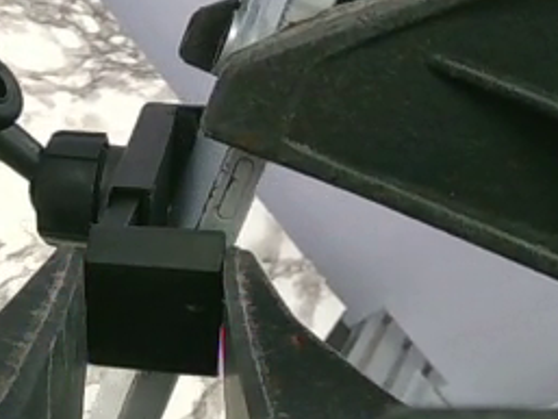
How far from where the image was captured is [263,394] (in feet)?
0.281

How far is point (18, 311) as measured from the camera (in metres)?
0.110

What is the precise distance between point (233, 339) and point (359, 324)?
2.330 ft

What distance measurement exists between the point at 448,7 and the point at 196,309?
6.2 centimetres

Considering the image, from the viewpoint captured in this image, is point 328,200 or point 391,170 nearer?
point 391,170

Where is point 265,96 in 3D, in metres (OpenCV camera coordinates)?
(-0.002, -0.017, 0.131)

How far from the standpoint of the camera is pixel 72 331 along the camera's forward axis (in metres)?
0.118

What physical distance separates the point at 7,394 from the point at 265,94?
65 mm

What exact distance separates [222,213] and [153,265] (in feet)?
0.065

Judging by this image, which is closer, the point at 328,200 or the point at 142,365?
the point at 142,365

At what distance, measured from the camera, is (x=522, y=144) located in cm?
13.9

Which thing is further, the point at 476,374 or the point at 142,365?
the point at 476,374

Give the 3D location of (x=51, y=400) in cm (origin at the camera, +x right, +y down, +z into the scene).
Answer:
(-2.7, 2.3, 10.0)

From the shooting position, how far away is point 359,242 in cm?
79.9

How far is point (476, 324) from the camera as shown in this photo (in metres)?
0.790

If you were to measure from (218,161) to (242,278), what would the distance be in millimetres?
32

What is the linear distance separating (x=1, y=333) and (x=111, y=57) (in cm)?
65.2

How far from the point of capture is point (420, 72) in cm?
13.3

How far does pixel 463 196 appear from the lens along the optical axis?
0.462ft

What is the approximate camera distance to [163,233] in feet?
0.472

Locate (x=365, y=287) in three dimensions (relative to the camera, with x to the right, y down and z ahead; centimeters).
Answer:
(7.9, 7.2, 81.3)
